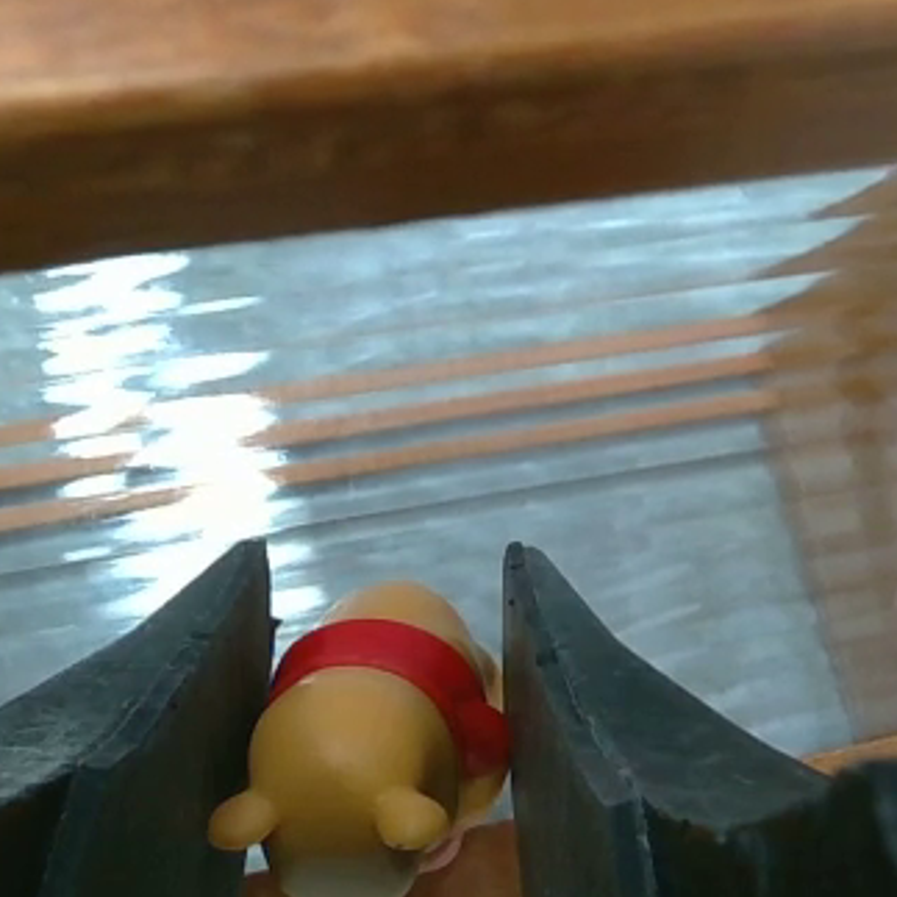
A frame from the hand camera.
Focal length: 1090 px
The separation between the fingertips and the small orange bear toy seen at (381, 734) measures 1.6 inches.
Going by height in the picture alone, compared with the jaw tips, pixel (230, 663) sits lower.
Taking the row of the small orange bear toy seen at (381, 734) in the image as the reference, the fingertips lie above it.
